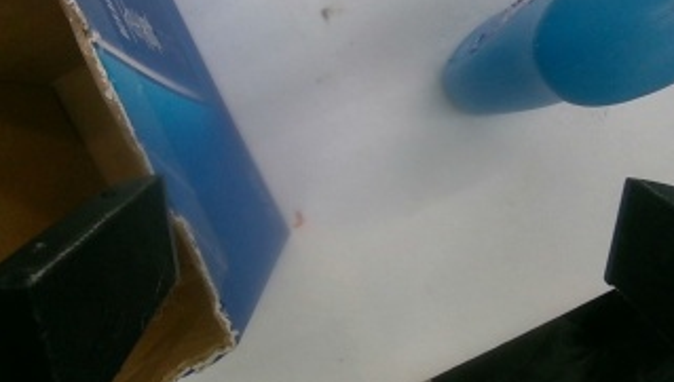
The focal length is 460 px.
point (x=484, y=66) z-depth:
0.214 m
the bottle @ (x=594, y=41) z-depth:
0.142 m
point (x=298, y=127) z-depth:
0.301 m
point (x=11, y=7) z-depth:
0.187 m
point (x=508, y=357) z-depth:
0.439 m
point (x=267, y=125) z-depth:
0.300 m
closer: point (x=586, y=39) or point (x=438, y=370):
point (x=586, y=39)
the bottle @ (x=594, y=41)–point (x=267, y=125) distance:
0.203 m
